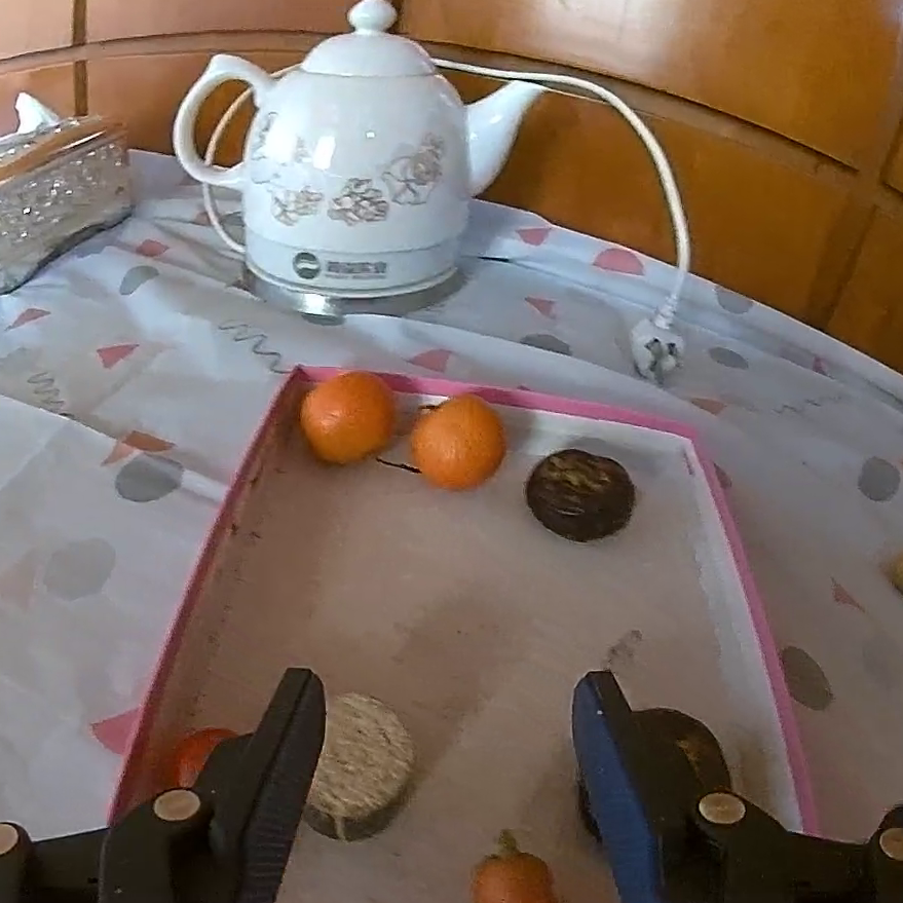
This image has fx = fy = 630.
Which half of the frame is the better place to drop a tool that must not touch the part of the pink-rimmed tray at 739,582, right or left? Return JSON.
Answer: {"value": "left"}
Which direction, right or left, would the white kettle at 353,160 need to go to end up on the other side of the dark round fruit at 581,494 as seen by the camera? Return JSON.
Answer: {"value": "right"}
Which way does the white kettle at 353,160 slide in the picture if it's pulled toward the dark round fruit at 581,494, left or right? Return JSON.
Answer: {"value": "right"}
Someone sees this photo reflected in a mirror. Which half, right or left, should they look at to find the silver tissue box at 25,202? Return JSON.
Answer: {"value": "right"}
